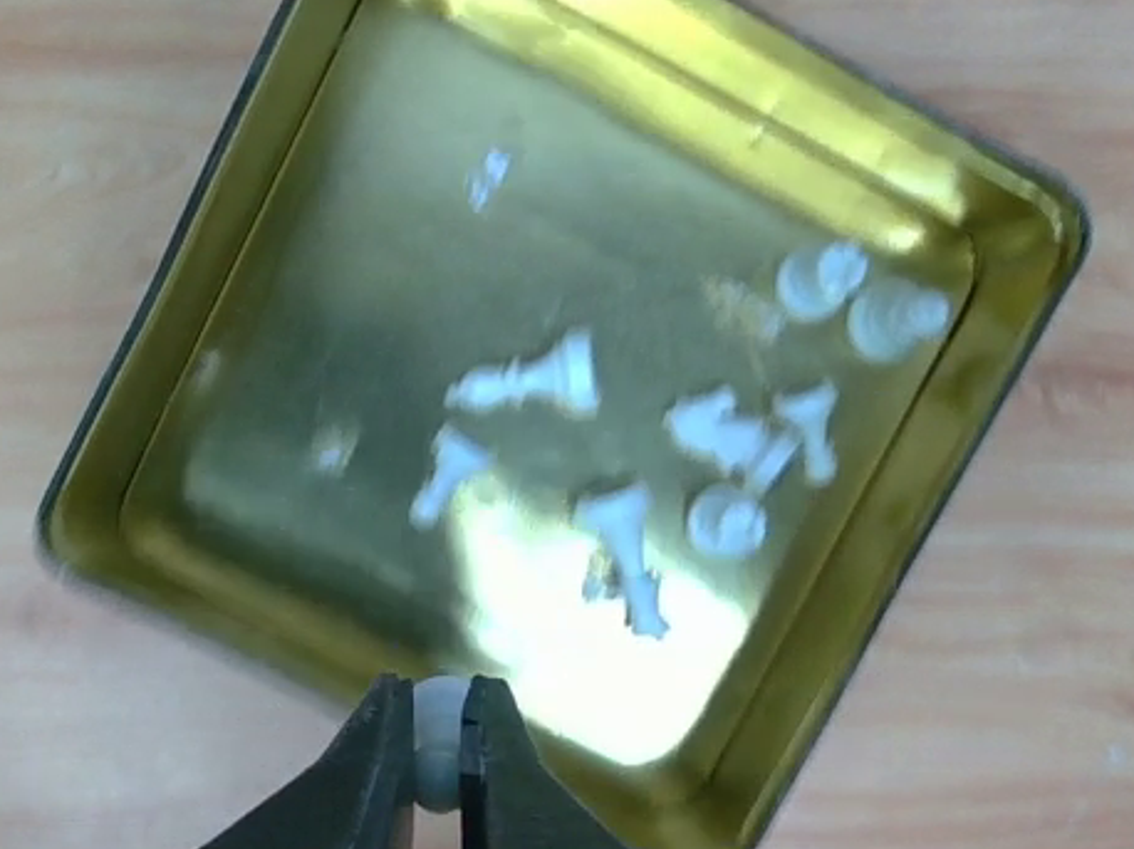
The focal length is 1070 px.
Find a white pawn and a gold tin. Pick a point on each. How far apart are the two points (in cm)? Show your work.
White pawn: at (553, 377), depth ≈ 26.9 cm
Gold tin: at (538, 154), depth ≈ 26.4 cm
Difference across the image ≈ 5.5 cm
Depth difference = 26.9 − 26.4 = 0.5 cm
Total distance = √(difference across the image² + depth difference²) = √(5.5² + 0.5²) = 5.5 cm
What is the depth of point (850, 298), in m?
0.265
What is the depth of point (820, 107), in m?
0.241
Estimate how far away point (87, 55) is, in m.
0.265
